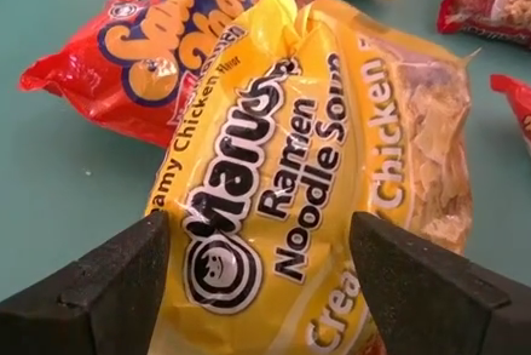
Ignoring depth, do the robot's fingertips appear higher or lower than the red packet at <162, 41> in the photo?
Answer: The robot's fingertips are lower in the photo.
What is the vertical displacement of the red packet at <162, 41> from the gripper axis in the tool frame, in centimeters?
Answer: Moving 5 cm up aligns it.
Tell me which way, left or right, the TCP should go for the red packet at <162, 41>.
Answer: Left, I think.
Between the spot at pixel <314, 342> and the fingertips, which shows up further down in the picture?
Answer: In the picture, the spot at pixel <314, 342> appears further down.
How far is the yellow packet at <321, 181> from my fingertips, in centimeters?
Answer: The yellow packet at <321, 181> is 2 cm away.
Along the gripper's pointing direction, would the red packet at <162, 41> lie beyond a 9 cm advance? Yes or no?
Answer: No.
